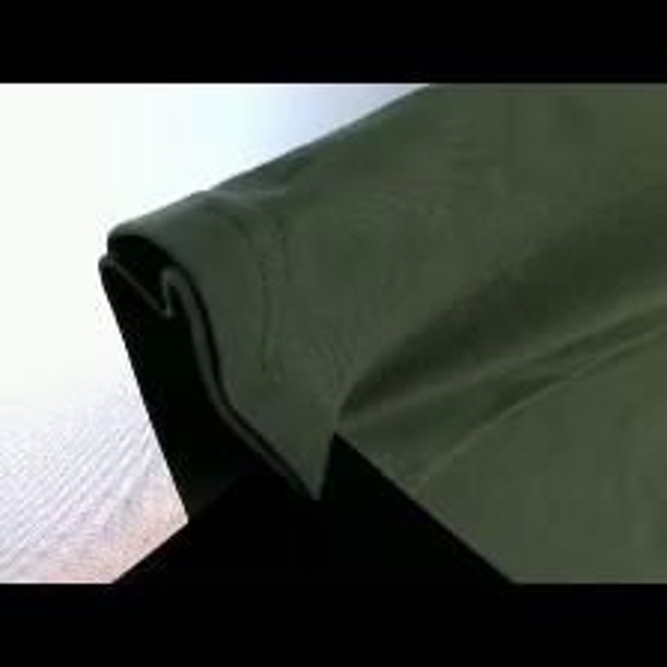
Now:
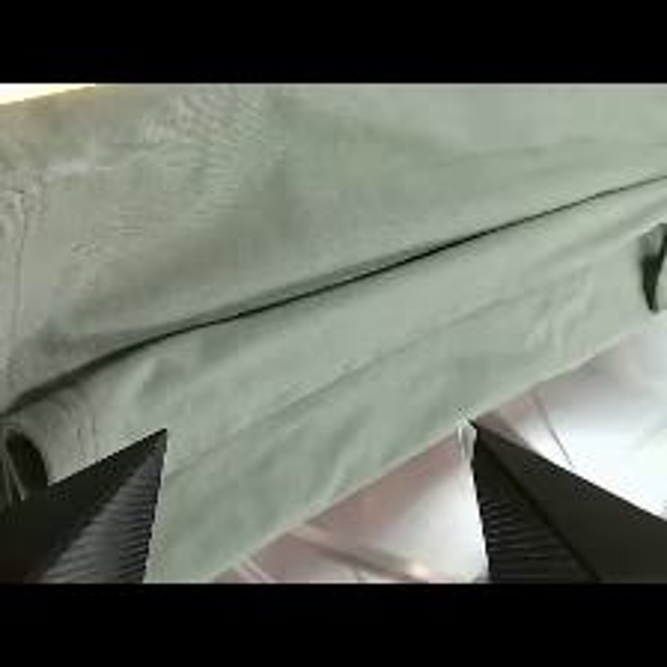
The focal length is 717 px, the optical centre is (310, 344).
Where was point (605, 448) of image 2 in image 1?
out of view
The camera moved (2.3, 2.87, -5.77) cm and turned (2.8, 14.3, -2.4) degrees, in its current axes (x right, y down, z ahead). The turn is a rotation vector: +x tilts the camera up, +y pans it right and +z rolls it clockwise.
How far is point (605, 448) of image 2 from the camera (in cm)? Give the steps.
Same point in image 1: out of view, so can't triangulate
Depth by eye ~ 57.6 cm
